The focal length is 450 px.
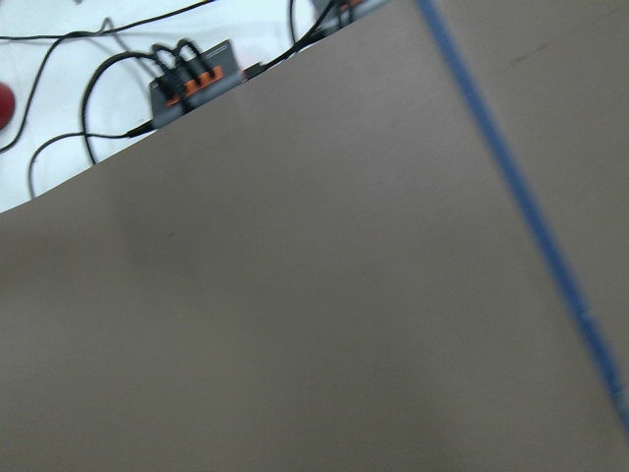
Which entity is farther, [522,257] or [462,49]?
[462,49]

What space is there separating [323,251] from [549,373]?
14.8 cm

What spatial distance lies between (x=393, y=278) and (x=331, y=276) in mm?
39

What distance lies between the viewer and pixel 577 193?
26.5 centimetres

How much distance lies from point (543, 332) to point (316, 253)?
141 millimetres

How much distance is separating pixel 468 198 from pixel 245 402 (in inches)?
7.49

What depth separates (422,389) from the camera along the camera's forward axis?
267mm

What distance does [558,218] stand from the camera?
10.43 inches

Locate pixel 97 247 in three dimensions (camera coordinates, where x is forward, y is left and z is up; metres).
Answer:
(0.334, 0.160, -0.009)

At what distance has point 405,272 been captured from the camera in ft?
0.92

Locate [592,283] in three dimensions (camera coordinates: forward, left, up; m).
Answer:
(0.255, -0.155, -0.028)

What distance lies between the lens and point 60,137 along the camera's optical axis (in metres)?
0.49

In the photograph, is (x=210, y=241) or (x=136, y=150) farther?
(x=136, y=150)

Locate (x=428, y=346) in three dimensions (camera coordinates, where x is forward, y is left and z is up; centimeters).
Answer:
(27.0, -6.7, -6.7)

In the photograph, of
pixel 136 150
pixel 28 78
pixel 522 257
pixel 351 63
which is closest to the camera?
pixel 522 257

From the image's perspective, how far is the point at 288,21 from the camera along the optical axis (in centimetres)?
43.9

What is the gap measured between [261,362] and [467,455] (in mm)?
132

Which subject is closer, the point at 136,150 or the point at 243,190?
the point at 243,190

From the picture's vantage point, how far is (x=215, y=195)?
0.32 meters

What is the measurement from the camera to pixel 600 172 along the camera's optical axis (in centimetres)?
26.4

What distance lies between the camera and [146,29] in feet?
1.56

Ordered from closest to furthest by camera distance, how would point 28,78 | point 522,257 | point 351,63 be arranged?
point 522,257 < point 351,63 < point 28,78
